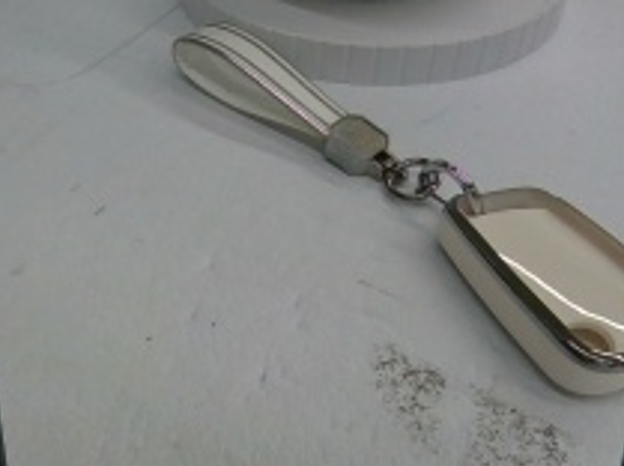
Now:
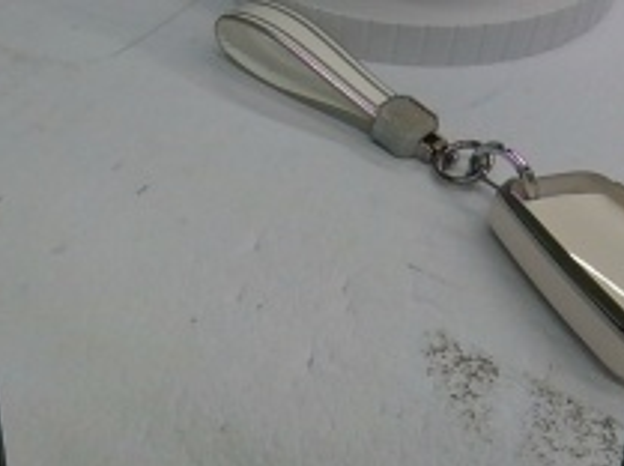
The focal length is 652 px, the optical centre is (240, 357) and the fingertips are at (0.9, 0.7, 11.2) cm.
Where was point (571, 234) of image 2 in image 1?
[514, 248]
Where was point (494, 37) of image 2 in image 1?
[443, 56]
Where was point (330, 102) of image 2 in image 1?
[285, 122]
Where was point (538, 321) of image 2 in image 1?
[483, 333]
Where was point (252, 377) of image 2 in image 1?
[205, 394]
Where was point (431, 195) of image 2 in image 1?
[382, 212]
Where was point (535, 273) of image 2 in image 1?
[481, 286]
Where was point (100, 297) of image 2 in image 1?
[56, 317]
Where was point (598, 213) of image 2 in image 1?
[541, 227]
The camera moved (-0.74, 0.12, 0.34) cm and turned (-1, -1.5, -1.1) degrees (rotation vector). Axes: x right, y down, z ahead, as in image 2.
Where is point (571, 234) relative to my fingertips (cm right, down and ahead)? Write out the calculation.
In image 1: (514, 248)
Lens distortion: small
Corrected for the turn = (514, 248) rotated by (1, 1.5, 1.1) degrees = (537, 240)
Parallax in x = 537 − 571 = -34 px
Pixels from centre = 537 − 240 = 297 px
Depth = (focal length × move right − pixels from centre × move ahead) / parallax = (652 × (-0.74) − 297 × 0.34) / (-34) = (-482.48 − 100.98) / (-34) = -583.46 / (-34) = 17.2 cm
Right of the camera = (x − centre x) × depth / focal length = (571 − 240) × 17.2 / 652 = 8.7 cm
Down from the camera = (y − centre y) × depth / focal length = (234 − 357) × 17.2 / 652 = -3.2 cm
Offset = (right, down, depth) − fingertips = (8.7, -3.2, 17.2) − (0.9, 0.7, 11.2) = (7.8, -3.9, 6.0) cm
Between the fingers? no
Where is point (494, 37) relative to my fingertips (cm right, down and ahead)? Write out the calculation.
In image 1: (443, 56)
Lens distortion: small
Corrected for the turn = (443, 56) rotated by (1, 1.5, 1.1) degrees = (470, 44)
Parallax in x = 470 − 494 = -24 px
Pixels from centre = 470 − 240 = 230 px
Depth = (focal length × move right − pixels from centre × move ahead) / parallax = (652 × (-0.74) − 230 × 0.34) / (-24) = (-482.48 − 78.2) / (-24) = -560.68 / (-24) = 23.4 cm
Right of the camera ≈ 9.1 cm
Down from the camera ≈ -11.6 cm
Offset = (right, down, depth) − fingertips = (9.1, -11.6, 23.4) − (0.9, 0.7, 11.2) = (8.2, -12.3, 12.2) cm
Between the fingers? no
